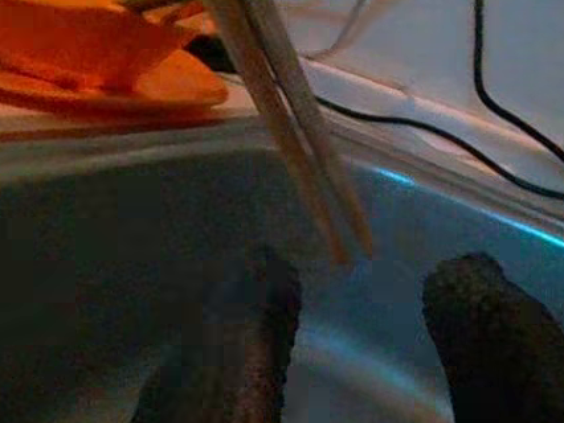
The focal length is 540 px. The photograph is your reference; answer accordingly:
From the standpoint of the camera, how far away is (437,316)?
0.091 meters

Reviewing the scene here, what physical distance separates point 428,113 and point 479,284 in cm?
40.2

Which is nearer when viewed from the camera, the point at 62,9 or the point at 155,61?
the point at 62,9

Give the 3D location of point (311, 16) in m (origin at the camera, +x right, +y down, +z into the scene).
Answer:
(0.029, -0.187, 0.513)

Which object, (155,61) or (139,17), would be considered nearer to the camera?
(139,17)

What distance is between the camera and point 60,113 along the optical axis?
33.3 centimetres

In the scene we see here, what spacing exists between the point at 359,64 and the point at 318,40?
0.050 meters

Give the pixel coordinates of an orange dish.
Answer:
(64,33)

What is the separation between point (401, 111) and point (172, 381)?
441mm

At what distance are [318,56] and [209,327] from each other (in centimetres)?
48.1

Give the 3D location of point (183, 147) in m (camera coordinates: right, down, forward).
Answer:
(-0.061, -0.040, 0.337)

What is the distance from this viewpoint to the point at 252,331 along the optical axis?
73 mm

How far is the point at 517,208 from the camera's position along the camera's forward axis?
1.187 ft

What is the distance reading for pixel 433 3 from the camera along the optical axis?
439 millimetres

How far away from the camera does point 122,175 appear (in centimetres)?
30.0

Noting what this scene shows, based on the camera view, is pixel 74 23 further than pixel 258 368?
Yes

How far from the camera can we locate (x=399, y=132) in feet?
1.543

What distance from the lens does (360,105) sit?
19.47 inches
